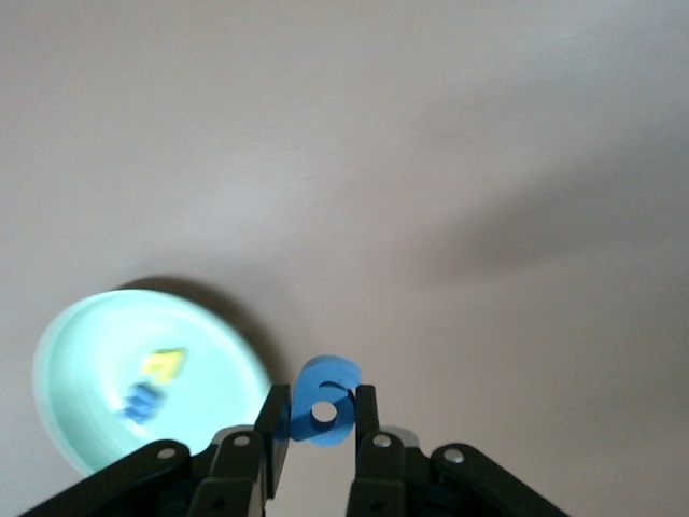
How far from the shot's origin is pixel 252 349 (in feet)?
1.101

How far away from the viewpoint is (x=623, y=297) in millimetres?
285

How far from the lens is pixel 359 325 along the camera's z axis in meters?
0.318

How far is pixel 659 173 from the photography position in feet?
0.863

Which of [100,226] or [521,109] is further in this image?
[100,226]

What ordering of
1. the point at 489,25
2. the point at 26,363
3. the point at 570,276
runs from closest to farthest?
the point at 489,25 → the point at 570,276 → the point at 26,363

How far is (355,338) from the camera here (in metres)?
0.321

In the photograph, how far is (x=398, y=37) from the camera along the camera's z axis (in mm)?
264

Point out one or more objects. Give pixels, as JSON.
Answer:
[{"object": "blue lowercase letter", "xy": [323, 401]}]

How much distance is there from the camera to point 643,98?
25.4cm

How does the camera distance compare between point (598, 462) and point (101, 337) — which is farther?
point (101, 337)

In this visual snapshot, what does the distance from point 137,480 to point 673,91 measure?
0.329 m

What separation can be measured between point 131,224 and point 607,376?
14.77 inches

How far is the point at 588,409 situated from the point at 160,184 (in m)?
0.362

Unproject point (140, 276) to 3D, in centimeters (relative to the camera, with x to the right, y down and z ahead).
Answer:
(-16.6, 1.1, 33.3)

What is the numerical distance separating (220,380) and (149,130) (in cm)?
20.1

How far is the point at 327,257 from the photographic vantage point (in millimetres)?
307

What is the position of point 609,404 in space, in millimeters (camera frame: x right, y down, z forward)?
(194, 105, 306)
